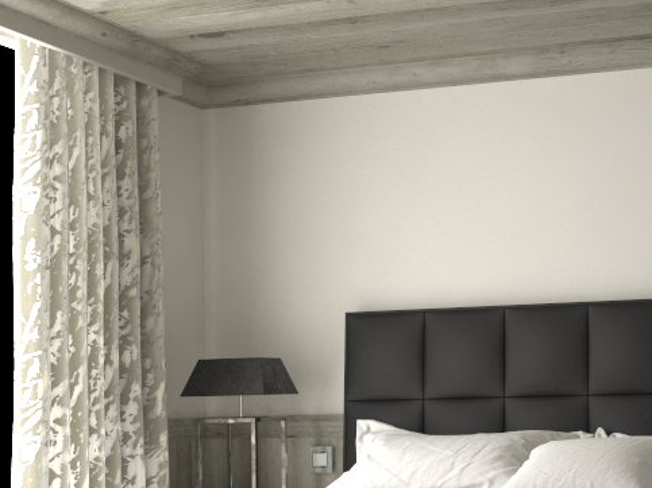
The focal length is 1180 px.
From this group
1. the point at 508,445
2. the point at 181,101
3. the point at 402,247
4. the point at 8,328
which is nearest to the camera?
the point at 508,445

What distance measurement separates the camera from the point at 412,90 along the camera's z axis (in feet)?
19.1

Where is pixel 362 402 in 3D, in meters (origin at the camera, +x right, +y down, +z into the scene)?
(0.16, 0.74, 5.64)

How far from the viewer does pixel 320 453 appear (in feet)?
19.1

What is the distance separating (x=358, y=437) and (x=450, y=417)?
0.44 metres

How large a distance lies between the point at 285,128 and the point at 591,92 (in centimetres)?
158

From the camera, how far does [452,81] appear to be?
5.69 metres

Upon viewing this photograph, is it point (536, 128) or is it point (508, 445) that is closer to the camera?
point (508, 445)

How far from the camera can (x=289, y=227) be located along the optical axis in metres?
6.08

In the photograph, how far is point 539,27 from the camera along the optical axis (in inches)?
200

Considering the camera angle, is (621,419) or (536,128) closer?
(621,419)

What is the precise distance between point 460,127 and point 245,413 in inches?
69.9

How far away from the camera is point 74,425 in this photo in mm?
5239

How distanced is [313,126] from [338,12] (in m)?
1.09

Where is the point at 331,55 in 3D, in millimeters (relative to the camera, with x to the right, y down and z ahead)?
(39, -859, 5673)

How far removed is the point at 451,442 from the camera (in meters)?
4.96

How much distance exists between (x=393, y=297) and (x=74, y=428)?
1506 mm

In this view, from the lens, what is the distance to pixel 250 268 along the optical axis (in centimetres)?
616

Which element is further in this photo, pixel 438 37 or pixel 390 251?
pixel 390 251

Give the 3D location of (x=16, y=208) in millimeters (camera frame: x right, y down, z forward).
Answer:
(-1169, -127, 5148)

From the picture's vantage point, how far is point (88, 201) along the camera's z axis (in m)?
5.44

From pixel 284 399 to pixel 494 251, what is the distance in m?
1.30

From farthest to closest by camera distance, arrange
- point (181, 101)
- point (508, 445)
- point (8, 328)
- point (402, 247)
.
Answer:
1. point (181, 101)
2. point (402, 247)
3. point (8, 328)
4. point (508, 445)
